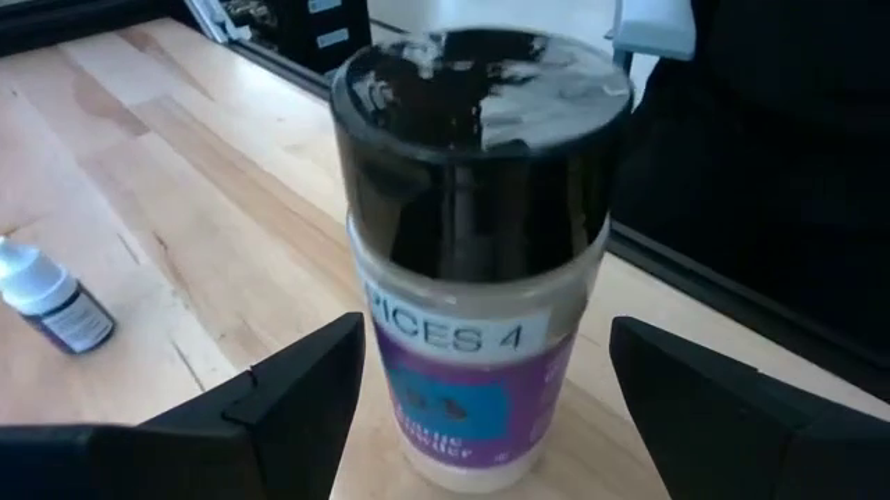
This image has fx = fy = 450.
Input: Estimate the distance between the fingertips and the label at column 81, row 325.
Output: 5.8 inches
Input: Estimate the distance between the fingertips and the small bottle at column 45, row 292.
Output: 5.7 inches
